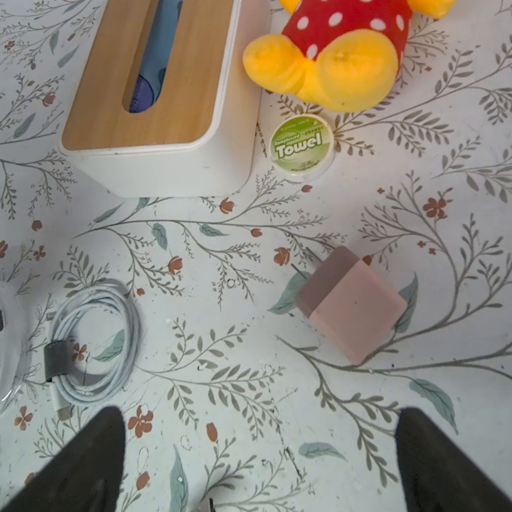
The Euclidean distance from the gripper fingertips to the pink plug is 0.10 m.
